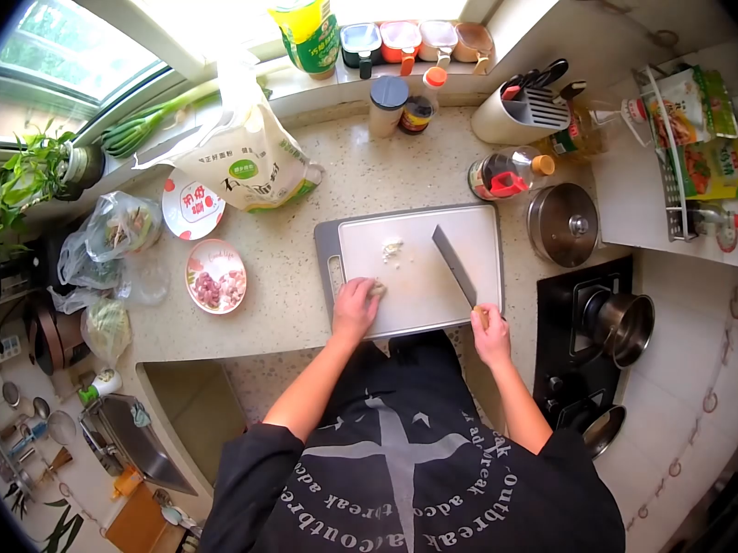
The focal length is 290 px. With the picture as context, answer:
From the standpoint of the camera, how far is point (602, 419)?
0.652m

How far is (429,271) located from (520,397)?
1.115 feet

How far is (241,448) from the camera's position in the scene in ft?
1.060

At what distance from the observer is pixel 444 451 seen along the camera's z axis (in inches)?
11.82

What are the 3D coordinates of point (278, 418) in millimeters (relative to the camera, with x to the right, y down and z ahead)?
(-140, 218, 383)

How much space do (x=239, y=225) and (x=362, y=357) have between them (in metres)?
0.449

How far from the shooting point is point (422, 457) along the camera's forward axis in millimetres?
290

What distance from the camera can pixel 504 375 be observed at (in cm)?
47.3

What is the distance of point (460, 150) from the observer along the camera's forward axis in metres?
0.604

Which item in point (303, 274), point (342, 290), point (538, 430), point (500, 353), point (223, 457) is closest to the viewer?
point (223, 457)

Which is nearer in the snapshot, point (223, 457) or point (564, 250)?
point (223, 457)

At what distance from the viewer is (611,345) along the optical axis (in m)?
0.517

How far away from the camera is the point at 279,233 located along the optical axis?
0.635 m

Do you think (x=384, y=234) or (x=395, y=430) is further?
(x=384, y=234)

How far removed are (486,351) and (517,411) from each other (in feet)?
0.448

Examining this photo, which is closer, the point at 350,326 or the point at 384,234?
the point at 350,326

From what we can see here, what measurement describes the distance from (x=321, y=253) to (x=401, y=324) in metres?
0.247

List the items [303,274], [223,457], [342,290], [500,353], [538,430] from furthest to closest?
[303,274], [342,290], [500,353], [538,430], [223,457]

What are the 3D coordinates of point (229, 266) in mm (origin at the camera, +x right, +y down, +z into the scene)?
(-341, -22, 638)

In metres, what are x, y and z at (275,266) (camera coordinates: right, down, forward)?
(-0.220, -0.022, 0.649)

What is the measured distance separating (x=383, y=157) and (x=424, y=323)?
396 millimetres

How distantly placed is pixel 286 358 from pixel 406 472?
1.385 meters

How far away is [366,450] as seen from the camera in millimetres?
307
